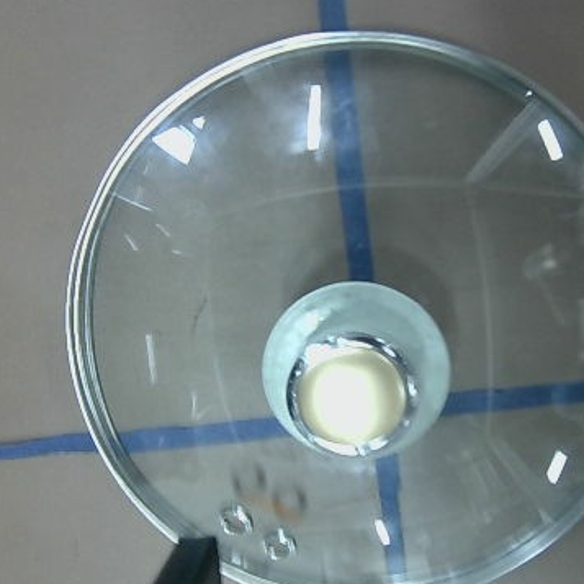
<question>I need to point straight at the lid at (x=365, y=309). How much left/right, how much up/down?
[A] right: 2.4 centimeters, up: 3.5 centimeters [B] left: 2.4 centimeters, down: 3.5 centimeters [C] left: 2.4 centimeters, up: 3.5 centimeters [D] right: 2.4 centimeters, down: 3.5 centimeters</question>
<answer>C</answer>
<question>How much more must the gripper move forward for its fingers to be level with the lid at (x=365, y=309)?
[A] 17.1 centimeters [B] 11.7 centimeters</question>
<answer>B</answer>
